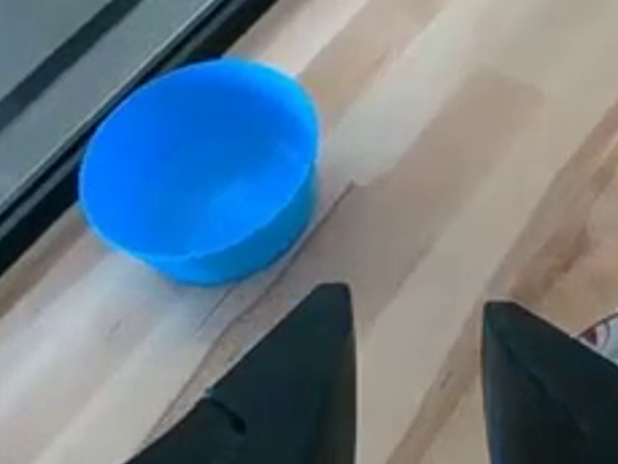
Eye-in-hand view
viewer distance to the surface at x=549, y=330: 96 mm
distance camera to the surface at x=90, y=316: 443 mm
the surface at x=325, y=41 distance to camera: 510 mm
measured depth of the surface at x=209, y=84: 457 mm
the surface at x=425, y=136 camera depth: 455 mm
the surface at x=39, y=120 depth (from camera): 1825 mm
